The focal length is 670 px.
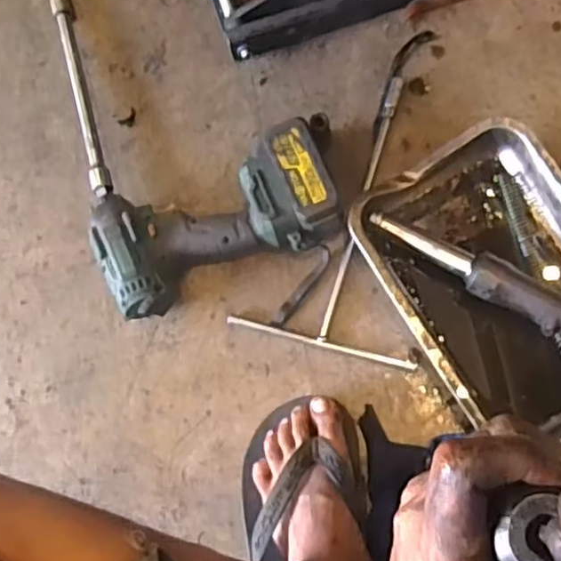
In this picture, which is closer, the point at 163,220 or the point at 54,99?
the point at 163,220

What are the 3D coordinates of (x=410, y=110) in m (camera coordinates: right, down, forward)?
(0.147, -0.191, 0.749)

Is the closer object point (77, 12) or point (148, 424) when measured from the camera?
point (148, 424)

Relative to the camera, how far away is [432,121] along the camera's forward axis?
74.7 cm

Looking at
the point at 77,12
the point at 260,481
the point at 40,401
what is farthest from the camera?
the point at 77,12

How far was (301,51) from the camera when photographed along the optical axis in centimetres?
77.7

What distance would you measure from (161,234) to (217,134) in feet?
0.486

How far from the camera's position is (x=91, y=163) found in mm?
727

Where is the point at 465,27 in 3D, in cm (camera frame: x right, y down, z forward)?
(21.5, -29.4, 77.3)

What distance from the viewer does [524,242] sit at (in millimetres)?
682

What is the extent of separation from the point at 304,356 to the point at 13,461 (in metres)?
0.318

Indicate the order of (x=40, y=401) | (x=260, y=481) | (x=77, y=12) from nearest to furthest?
(x=260, y=481)
(x=40, y=401)
(x=77, y=12)

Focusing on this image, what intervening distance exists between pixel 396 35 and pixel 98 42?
344mm

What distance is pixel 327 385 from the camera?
2.235ft

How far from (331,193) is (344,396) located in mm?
206

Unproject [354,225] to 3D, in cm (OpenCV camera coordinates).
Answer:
(7.5, -5.5, 66.7)

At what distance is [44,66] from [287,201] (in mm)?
355

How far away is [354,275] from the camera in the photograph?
2.322 ft

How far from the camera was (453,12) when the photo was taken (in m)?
0.778

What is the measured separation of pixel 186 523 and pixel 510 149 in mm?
509

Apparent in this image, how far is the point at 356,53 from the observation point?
0.773m

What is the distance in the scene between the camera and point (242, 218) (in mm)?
678

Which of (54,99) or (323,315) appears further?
(54,99)
